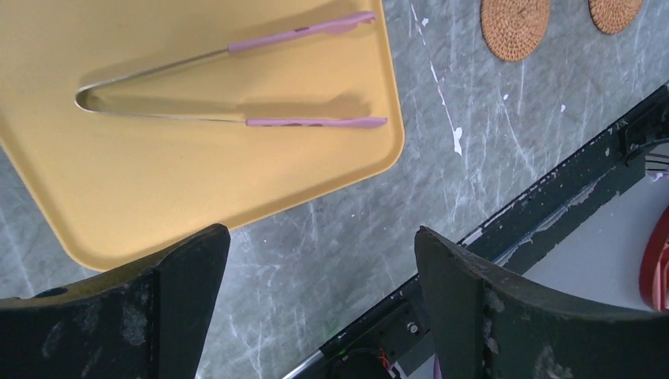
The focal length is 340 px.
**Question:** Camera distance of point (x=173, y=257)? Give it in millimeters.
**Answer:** around 102 millimeters

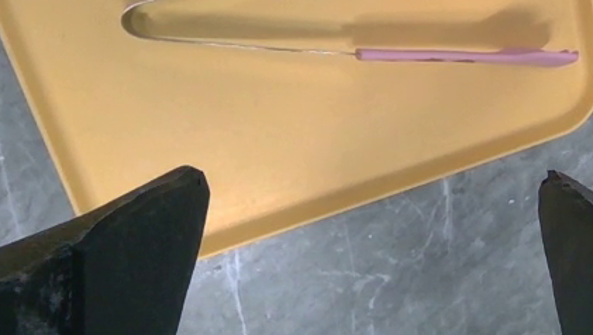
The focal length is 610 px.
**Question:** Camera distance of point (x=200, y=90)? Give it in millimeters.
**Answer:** around 330 millimeters

